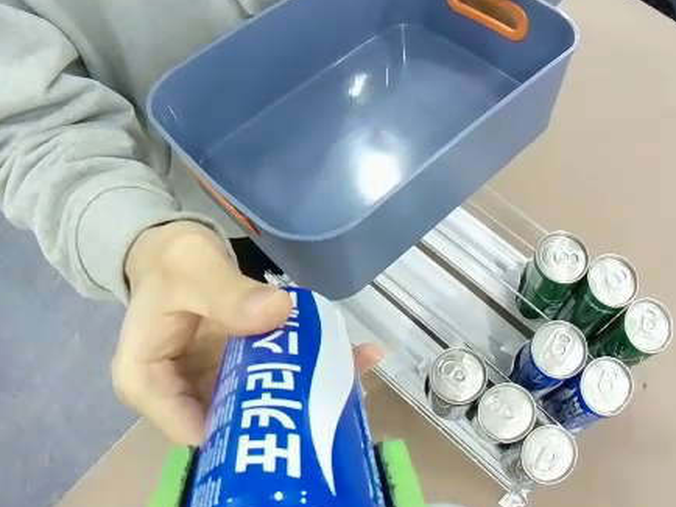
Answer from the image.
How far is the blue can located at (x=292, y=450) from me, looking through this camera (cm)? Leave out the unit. 11.5
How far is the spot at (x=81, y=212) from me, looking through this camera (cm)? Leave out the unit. 31.5
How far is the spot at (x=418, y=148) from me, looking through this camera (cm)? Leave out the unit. 44.7
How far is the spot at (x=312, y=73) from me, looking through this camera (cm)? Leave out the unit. 48.8
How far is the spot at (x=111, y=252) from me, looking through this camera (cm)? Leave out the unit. 28.5
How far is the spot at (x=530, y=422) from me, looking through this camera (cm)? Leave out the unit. 45.2
